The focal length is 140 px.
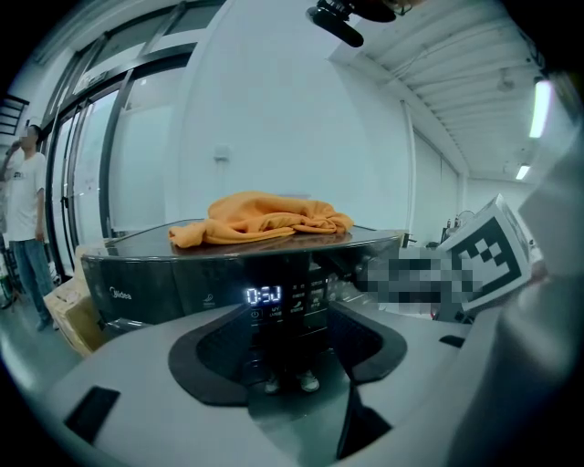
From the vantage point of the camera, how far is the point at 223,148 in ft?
2.364

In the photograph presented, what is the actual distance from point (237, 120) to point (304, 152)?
494 millimetres

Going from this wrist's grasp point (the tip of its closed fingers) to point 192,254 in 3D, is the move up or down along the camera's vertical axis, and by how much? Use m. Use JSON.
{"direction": "up", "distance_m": 0.032}

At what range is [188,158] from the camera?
2.187ft

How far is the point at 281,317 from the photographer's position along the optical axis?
0.161 m

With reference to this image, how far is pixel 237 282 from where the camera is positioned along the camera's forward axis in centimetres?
13.9

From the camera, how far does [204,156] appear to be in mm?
698

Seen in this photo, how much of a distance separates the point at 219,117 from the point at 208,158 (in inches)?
11.40

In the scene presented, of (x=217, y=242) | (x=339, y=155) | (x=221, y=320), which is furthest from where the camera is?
(x=339, y=155)

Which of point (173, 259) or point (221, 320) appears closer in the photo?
point (221, 320)

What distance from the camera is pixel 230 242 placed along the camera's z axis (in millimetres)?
161

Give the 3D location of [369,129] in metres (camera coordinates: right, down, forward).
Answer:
(0.713, -0.984, 0.998)

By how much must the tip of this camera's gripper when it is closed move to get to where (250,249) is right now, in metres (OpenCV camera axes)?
(-0.056, -0.036, 0.044)

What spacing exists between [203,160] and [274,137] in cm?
47.7

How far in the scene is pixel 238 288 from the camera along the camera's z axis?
0.459 ft

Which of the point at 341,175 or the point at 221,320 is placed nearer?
the point at 221,320

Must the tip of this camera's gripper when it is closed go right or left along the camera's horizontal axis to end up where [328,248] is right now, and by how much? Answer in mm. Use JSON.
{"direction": "right", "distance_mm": 39}

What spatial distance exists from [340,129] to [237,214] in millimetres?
1189

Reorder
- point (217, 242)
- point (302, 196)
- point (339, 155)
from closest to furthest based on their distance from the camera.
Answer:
point (217, 242) < point (302, 196) < point (339, 155)

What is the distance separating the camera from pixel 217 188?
767 millimetres

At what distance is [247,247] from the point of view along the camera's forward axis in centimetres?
15.9

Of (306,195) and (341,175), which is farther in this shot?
(341,175)

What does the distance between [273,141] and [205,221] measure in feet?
2.901

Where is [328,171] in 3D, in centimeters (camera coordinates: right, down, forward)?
(26.8, -47.9, 96.3)

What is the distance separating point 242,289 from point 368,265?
18.8 centimetres

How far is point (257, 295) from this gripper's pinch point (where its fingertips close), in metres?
0.062

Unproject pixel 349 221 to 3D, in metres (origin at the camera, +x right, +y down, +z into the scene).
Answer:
(0.120, -0.028, 0.275)
